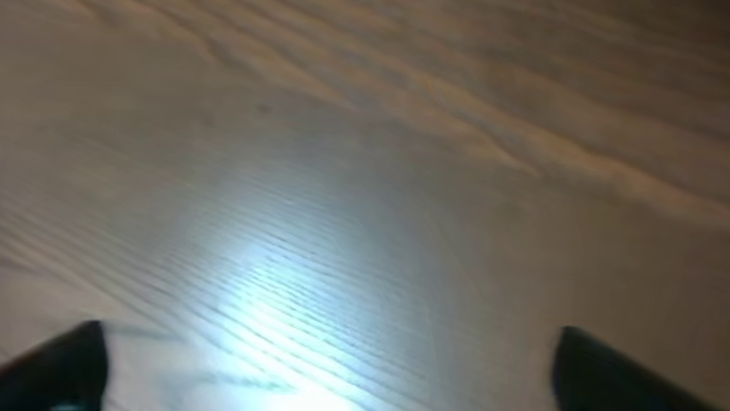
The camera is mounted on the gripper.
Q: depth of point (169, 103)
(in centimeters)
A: 28.8
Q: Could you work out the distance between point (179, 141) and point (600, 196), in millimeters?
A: 248
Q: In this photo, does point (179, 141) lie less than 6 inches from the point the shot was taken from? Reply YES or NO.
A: NO
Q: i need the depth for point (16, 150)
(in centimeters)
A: 30.9
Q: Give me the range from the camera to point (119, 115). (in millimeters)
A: 294
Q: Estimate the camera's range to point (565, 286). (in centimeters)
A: 27.0
